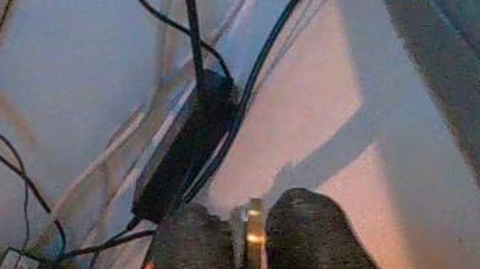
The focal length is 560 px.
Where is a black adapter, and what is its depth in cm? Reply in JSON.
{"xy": [201, 123], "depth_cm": 42.5}
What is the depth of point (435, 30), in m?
0.229
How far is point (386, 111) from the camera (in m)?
0.233
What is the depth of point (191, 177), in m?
0.435
